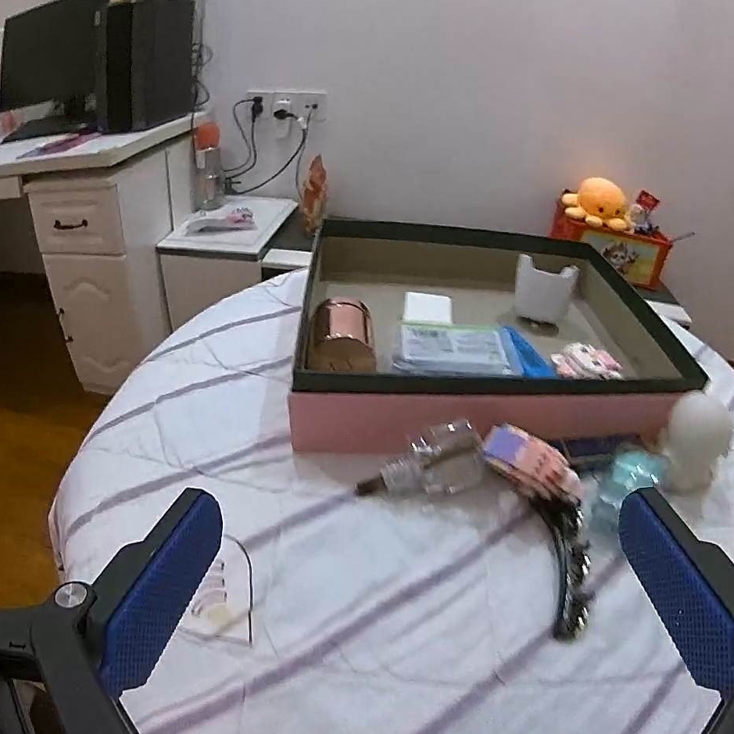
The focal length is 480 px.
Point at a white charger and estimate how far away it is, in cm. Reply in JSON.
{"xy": [428, 309], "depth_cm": 38.4}
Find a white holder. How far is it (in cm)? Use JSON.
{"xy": [546, 286], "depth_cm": 40.9}
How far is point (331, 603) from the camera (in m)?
0.20
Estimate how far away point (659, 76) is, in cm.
115.1
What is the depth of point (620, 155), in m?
1.31
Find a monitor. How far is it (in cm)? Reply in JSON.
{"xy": [52, 57], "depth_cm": 95.9}
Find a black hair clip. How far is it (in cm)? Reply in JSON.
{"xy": [571, 570], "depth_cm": 22.4}
